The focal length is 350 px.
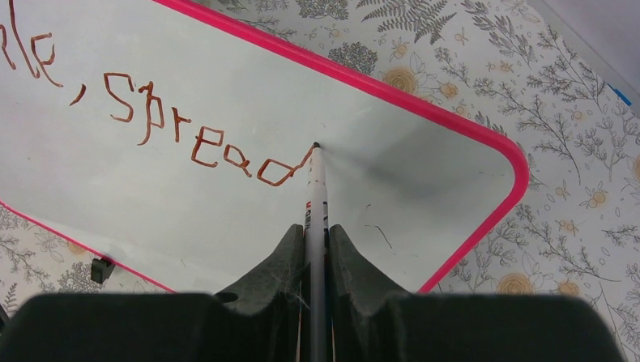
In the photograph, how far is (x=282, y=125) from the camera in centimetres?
18.5

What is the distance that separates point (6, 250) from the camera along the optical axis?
0.41m

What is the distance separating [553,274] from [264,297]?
0.41m

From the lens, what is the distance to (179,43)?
0.580 feet

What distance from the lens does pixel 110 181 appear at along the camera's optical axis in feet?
0.90

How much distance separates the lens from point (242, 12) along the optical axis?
0.43 meters

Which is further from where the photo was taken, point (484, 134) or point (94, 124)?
point (94, 124)

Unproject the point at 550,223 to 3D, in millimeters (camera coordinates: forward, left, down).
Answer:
(381, -253, 46)

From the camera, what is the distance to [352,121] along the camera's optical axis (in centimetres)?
16.9

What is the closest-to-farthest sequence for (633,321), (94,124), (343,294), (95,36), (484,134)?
1. (343,294)
2. (484,134)
3. (95,36)
4. (94,124)
5. (633,321)

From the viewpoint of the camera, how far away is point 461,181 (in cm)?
17.1

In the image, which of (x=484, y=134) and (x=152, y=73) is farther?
(x=152, y=73)

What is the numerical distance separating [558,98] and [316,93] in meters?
0.36

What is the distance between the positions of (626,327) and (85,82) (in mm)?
540

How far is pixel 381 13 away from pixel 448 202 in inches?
12.51

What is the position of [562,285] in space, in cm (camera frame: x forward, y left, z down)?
(37.3, -26.2, 11.3)

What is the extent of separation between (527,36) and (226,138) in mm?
386

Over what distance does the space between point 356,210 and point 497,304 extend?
17.1 cm

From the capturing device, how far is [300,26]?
421 mm

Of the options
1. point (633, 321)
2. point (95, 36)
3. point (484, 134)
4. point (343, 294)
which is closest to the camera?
point (343, 294)

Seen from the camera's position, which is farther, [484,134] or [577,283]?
[577,283]

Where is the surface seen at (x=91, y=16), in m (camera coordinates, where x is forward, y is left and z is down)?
(0.186, 0.121, -0.088)

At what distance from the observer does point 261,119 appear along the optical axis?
18.7 centimetres
